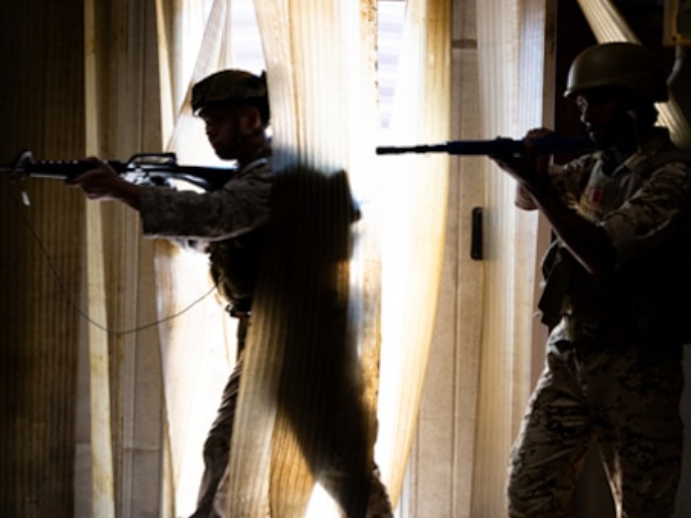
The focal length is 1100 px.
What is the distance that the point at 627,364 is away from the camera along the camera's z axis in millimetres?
2944

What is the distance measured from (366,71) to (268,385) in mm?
1021

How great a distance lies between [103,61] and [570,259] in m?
1.60

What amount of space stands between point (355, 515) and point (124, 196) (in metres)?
1.19

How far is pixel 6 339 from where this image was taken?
3499 millimetres

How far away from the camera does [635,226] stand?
2.83m

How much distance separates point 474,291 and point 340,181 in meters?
0.81

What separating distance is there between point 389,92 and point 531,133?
1.01 metres

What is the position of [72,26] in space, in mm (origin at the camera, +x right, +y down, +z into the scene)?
(-896, -767, 3526)

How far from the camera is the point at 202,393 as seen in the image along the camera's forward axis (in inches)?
141

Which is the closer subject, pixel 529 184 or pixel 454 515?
pixel 529 184

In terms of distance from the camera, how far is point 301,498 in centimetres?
338

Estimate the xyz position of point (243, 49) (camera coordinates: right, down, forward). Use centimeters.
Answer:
(-35, -72, 377)

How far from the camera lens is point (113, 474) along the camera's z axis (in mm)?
3531

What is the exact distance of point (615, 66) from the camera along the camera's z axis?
9.68 feet

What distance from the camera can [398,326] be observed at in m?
3.70

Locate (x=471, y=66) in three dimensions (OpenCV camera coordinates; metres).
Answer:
(0.43, -0.67, 3.93)

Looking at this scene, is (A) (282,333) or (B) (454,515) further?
(B) (454,515)

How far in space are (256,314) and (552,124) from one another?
1201 millimetres

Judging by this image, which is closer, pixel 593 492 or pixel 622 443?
pixel 622 443

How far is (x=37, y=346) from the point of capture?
3.52 metres
